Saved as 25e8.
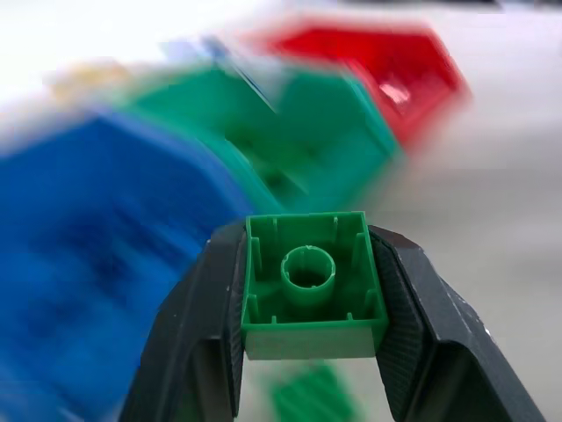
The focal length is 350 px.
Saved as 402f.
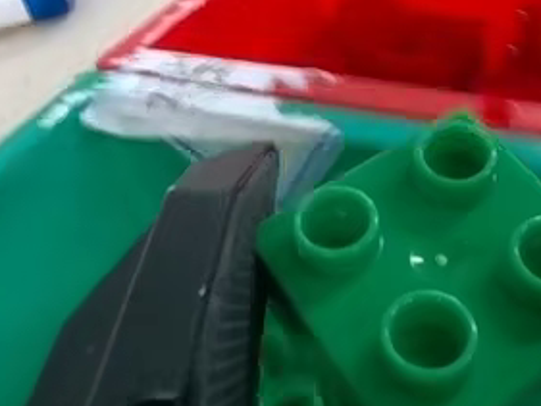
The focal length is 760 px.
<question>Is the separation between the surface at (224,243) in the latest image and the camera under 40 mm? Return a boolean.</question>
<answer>false</answer>
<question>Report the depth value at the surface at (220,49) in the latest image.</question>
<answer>The distance between the lens and the surface at (220,49) in the latest image is 262 mm.</answer>
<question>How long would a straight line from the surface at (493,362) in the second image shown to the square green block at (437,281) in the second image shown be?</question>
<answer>The square green block at (437,281) in the second image shown lies at a distance from the surface at (493,362) in the second image shown of about 11 mm.</answer>
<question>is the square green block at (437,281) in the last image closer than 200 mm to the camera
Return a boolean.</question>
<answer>true</answer>
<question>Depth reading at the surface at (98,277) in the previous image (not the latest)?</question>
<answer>The distance from the camera to the surface at (98,277) in the previous image (not the latest) is 208 mm.</answer>
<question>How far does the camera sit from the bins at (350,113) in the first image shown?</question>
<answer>The estimated depth of the bins at (350,113) in the first image shown from the camera is 245 mm.</answer>
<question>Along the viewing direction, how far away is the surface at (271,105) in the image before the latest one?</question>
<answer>The estimated depth of the surface at (271,105) in the image before the latest one from the camera is 294 mm.</answer>
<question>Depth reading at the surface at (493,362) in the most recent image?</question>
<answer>Measured from the camera, the surface at (493,362) in the most recent image is 75 mm away.</answer>
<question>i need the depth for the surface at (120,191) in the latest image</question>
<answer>Looking through the camera, the surface at (120,191) in the latest image is about 229 mm away.</answer>
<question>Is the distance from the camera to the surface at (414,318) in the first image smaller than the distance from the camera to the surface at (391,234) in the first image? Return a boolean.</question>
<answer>true</answer>
